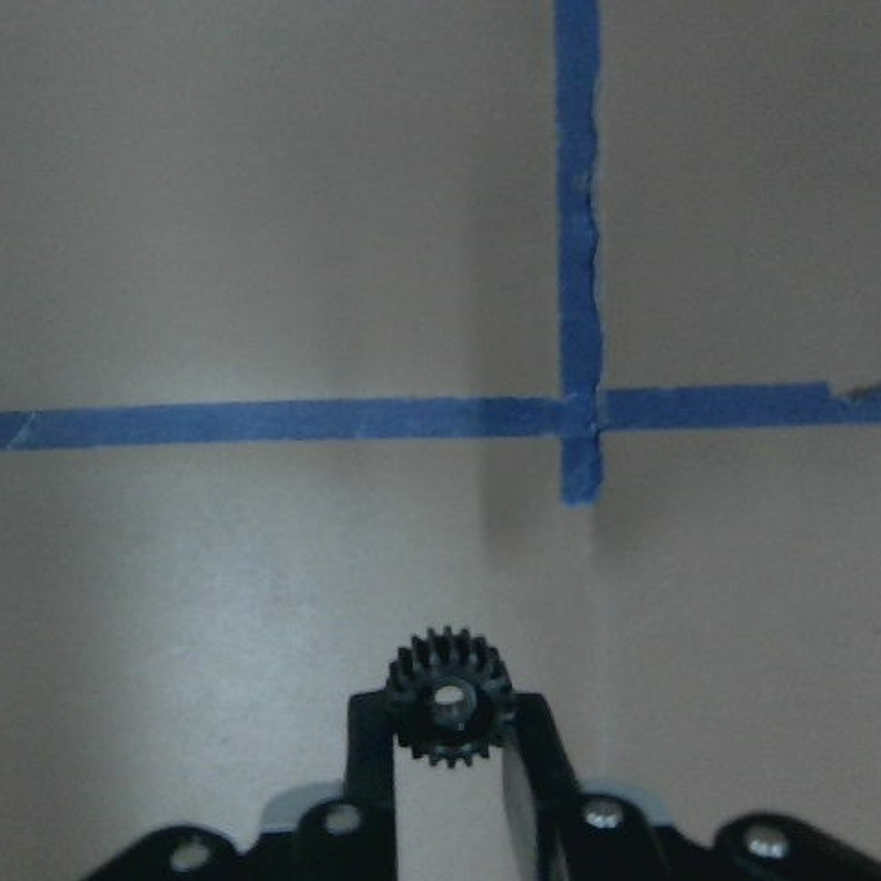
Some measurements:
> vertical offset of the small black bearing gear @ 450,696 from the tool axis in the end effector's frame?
The tool-frame vertical offset from the gripper line to the small black bearing gear @ 450,696 comes out to 0.9 centimeters up.
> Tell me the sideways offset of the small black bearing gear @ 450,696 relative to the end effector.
To line the gripper up with the small black bearing gear @ 450,696, it needs to move 0.1 centimeters to the right.
